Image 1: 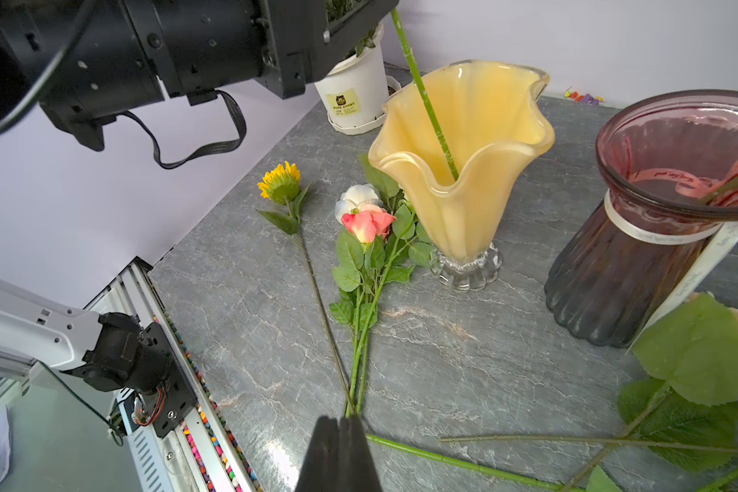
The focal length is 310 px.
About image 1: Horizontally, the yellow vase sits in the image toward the right.
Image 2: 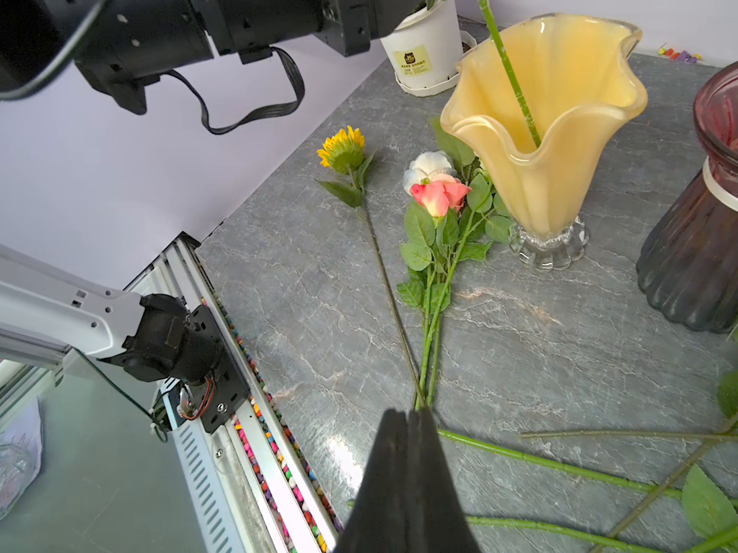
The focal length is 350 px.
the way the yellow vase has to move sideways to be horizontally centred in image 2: left.
